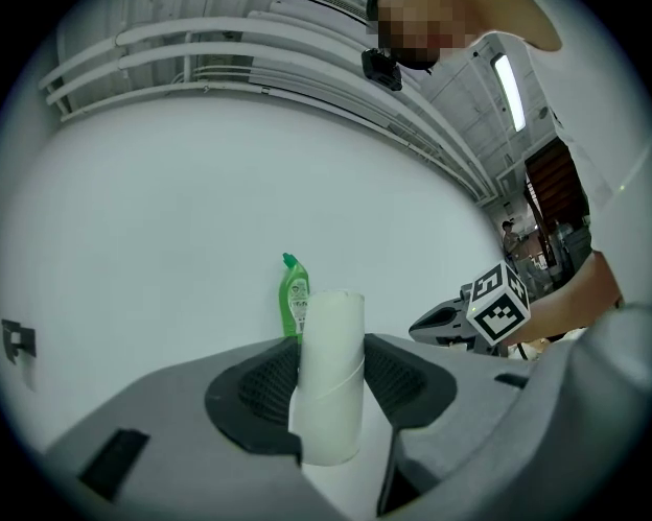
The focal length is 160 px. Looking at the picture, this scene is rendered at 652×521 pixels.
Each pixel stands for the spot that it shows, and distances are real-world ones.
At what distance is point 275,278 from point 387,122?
171.3 centimetres

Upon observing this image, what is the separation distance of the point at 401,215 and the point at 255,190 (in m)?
0.717

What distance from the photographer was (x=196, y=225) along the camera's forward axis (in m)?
0.382

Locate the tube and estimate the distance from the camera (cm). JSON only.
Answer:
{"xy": [332, 375], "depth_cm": 9.3}

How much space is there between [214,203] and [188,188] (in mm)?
124

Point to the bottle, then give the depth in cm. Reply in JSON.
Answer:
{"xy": [294, 298], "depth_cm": 37.9}

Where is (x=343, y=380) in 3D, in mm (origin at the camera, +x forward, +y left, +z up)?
(93, -12, -83)

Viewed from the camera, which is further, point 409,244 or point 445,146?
point 445,146

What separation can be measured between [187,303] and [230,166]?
0.495 m

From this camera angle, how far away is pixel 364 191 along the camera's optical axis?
2.386 feet

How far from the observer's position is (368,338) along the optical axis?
0.103 metres

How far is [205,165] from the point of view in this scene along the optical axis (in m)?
0.451

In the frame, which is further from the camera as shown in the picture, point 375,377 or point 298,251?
point 298,251

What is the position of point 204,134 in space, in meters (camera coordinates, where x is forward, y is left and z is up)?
(0.493, 0.556, 0.575)

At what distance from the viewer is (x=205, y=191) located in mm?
423

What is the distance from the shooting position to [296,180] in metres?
0.583

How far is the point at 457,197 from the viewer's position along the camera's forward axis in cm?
156.3

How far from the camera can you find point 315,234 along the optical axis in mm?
526

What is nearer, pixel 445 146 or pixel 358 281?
pixel 358 281
